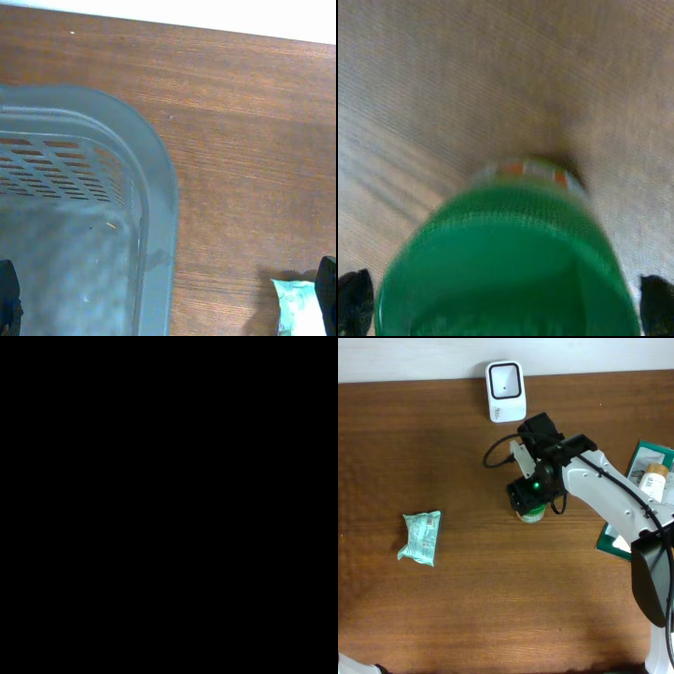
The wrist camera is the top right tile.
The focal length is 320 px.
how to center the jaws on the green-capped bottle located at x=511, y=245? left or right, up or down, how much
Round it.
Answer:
0 cm right and 3 cm up
